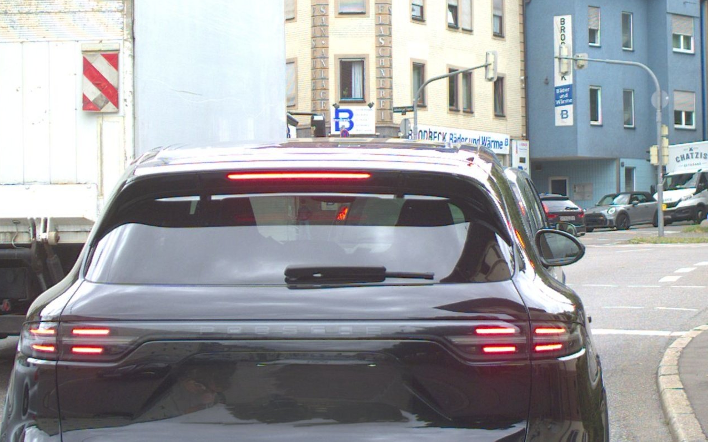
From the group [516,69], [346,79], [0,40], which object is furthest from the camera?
[516,69]

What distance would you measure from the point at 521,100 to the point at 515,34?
2.67 meters

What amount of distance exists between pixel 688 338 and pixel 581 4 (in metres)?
61.2

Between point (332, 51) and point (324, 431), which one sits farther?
point (332, 51)

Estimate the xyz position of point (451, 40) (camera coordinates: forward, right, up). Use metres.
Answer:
(72.15, 3.70, 6.80)

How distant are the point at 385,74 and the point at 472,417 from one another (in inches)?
2508

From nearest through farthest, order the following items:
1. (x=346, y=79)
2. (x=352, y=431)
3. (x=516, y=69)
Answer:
1. (x=352, y=431)
2. (x=346, y=79)
3. (x=516, y=69)

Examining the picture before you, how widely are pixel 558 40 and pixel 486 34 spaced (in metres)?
5.03

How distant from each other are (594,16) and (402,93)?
12402 millimetres

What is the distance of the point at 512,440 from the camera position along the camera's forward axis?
5.57 m

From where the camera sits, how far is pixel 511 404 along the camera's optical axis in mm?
5545

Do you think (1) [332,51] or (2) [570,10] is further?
(2) [570,10]

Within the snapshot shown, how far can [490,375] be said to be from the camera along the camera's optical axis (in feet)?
18.4

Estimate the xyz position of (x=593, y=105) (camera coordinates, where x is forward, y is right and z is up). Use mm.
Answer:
(77708, 9790, 4676)

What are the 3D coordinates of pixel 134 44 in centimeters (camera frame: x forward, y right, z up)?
(1312, -152, 121)

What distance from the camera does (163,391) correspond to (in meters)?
5.66

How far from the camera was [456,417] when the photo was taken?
5.53 meters

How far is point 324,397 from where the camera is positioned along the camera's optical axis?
5522mm

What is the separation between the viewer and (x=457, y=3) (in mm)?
72653

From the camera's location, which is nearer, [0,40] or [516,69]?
[0,40]

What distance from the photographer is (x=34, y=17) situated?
13.2m

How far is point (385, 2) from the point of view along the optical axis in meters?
69.1

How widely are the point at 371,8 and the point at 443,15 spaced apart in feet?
12.8
